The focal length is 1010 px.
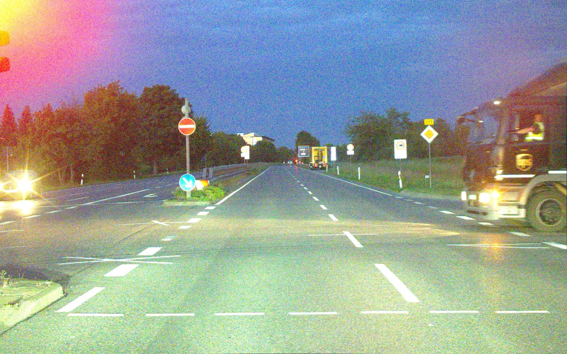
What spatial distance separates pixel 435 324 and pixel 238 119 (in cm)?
2623

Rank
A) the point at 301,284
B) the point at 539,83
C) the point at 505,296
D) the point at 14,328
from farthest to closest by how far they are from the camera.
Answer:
the point at 539,83 > the point at 301,284 > the point at 505,296 > the point at 14,328

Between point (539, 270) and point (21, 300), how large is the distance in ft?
24.3

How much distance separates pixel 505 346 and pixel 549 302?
285 centimetres

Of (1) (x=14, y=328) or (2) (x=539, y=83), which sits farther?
(2) (x=539, y=83)

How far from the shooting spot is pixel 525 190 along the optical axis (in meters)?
21.7

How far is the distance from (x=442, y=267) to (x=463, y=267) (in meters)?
0.29

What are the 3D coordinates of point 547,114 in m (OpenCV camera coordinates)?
(6.26, -1.38, 23.78)

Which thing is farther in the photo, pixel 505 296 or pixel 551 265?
pixel 551 265

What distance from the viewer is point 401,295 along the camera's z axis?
11426mm

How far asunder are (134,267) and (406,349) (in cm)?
703

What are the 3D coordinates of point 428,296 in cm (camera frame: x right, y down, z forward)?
(166, 138, 1142)

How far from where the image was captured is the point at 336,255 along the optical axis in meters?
16.3

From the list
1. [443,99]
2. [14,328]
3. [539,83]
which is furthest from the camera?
[443,99]

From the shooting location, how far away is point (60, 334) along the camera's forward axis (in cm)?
889

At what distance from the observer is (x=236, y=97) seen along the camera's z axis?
35175mm

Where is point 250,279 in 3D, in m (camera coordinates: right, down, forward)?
(-0.40, 1.36, 13.07)

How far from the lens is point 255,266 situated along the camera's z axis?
1467 cm

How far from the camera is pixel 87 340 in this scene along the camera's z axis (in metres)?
8.78

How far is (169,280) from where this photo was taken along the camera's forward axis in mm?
13010

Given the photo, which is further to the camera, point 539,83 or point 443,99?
point 443,99

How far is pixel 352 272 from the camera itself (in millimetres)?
13841

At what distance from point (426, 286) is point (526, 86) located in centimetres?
1096
